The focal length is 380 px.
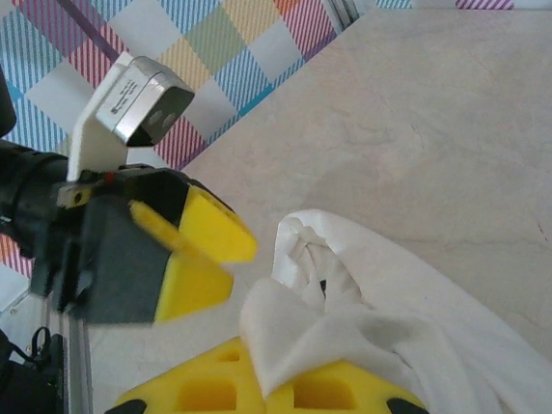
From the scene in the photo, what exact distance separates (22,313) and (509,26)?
34.27 inches

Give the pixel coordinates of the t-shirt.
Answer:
[341, 325]

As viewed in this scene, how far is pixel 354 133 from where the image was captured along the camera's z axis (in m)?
0.49

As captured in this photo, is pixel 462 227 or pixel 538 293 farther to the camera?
pixel 462 227

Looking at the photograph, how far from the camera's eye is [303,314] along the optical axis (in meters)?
0.09

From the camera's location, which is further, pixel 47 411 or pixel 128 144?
pixel 47 411

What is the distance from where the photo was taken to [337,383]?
7.0 cm

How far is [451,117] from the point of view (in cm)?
42.5

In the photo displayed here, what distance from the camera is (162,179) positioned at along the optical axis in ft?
0.83

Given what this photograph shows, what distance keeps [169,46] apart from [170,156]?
199 mm

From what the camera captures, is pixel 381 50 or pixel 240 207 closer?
pixel 240 207

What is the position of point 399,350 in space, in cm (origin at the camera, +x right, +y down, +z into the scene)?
(7.5, 8.8, 23.2)

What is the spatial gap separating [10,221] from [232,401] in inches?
7.70

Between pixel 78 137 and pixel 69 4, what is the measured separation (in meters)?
0.51

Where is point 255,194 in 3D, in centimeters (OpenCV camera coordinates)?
(-2.9, -1.7, 52.2)

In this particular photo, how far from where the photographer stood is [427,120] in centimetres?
44.2

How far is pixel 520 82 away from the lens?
406 millimetres

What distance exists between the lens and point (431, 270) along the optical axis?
26.6cm
